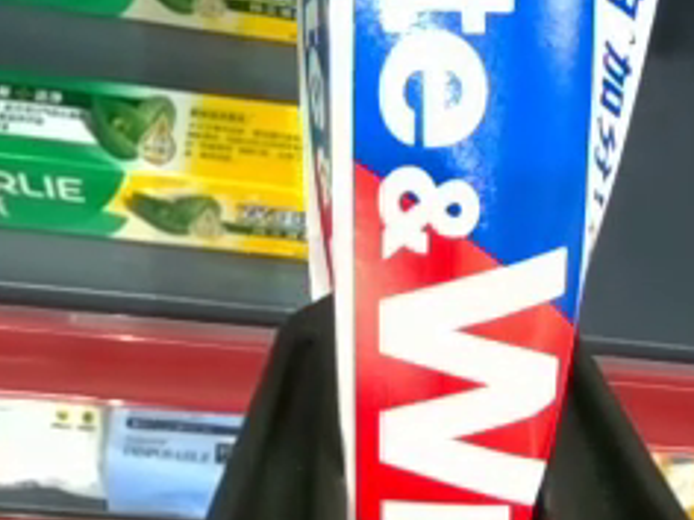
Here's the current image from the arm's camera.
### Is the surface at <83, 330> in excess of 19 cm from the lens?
Yes

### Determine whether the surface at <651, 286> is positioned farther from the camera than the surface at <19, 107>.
Yes

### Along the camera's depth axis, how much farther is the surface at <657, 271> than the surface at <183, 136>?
About 5.7 cm

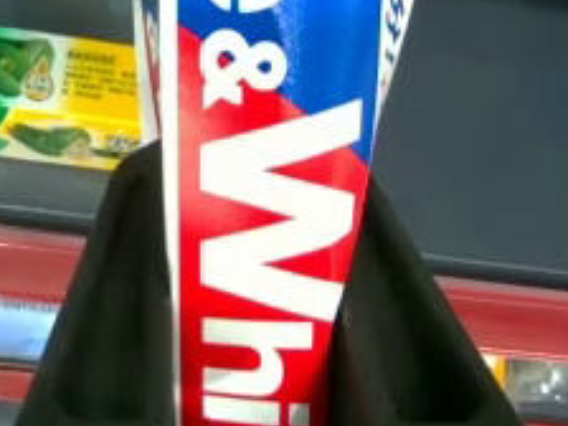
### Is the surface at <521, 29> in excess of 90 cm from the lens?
No

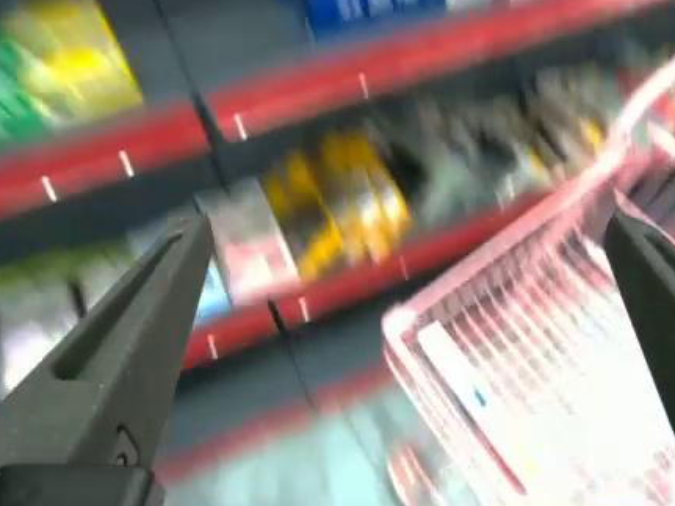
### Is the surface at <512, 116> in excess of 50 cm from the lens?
Yes

